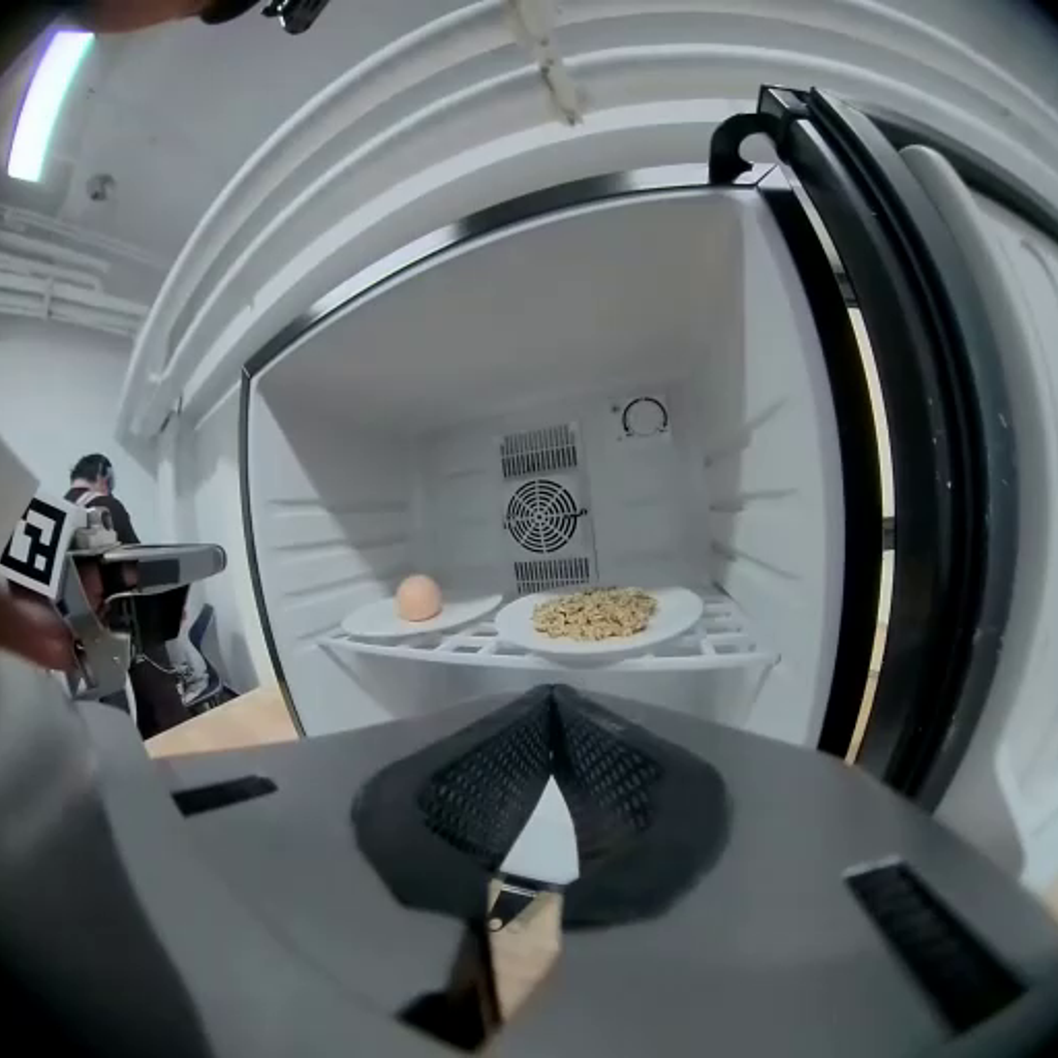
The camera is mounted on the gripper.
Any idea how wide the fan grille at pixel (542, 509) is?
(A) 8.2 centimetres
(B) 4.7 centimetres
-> A
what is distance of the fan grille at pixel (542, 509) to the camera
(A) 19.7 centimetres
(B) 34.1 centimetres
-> B
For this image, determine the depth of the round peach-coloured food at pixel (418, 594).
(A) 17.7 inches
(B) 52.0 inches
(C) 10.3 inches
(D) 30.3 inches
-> C
